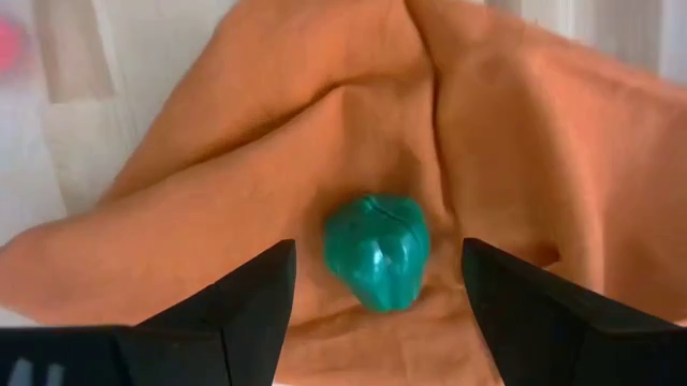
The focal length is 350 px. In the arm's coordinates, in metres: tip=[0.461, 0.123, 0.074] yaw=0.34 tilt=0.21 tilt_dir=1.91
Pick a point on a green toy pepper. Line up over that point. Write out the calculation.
Green toy pepper: at (376, 232)
Going straight down, the gripper lands at: (376, 224)
Offset right in the picture ≈ 0.000 m
Offset up in the picture ≈ -0.003 m
Picture right, in the arm's axes = (cos(yaw), sin(yaw)) = (cos(0.34), sin(0.34)) = (0.943, 0.333)
Picture up, in the arm's axes = (-sin(yaw), cos(yaw)) = (-0.333, 0.943)
Move = offset right × picture right + offset up × picture up = 0.000 × (0.943, 0.333) + (-0.003) × (-0.333, 0.943) = (0.001, -0.003) m
Goal = tip + move = (0.461, 0.123) + (0.001, -0.003) = (0.462, 0.120) m
Length of the move = √(0.001² + (-0.003)²) = 0.003 m
Already lined up (within 0.02 m)? 0.003 < 0.02, so yes
